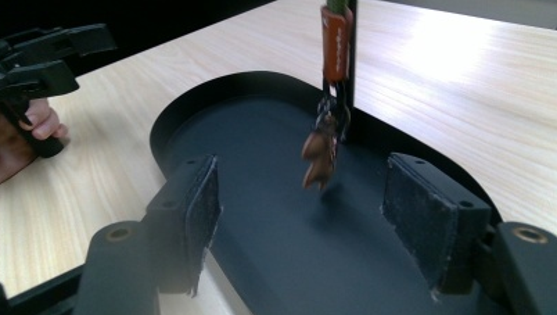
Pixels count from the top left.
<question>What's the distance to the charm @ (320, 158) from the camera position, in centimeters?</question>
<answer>Close to 18.4 centimeters.</answer>
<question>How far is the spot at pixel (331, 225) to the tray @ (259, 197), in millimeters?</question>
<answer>Around 59 millimeters.</answer>
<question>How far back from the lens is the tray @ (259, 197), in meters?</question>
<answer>Depth: 0.232 meters.</answer>
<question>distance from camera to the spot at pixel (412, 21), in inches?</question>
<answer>Roughly 17.5 inches from the viewpoint.</answer>
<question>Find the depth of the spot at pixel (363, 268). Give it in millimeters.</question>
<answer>Estimated at 180 millimeters.</answer>
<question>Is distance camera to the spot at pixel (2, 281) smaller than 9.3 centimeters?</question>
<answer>no</answer>
